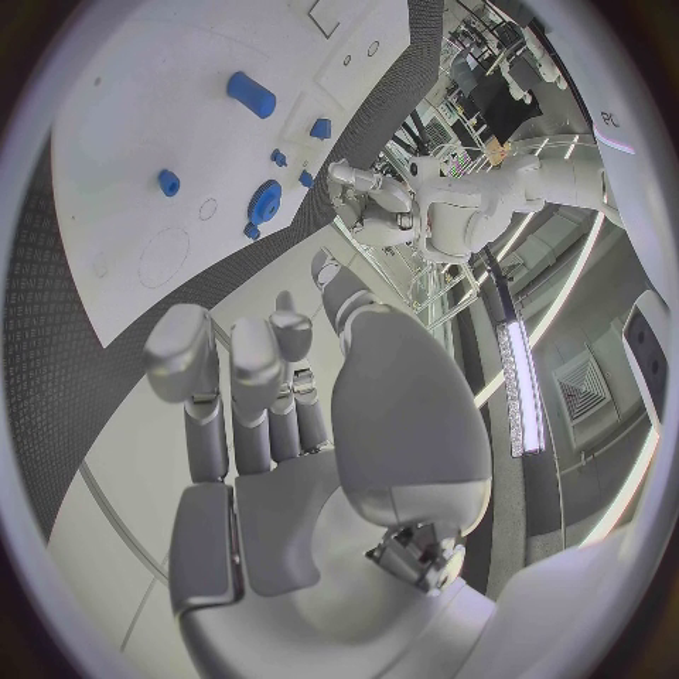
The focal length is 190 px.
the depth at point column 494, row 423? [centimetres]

174 centimetres.

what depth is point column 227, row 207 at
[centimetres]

19 centimetres.

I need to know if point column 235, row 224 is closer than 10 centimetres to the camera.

No.

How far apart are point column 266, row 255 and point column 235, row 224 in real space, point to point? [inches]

8 inches.

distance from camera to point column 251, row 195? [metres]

0.22 metres.

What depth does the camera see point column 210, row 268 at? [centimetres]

25 centimetres.

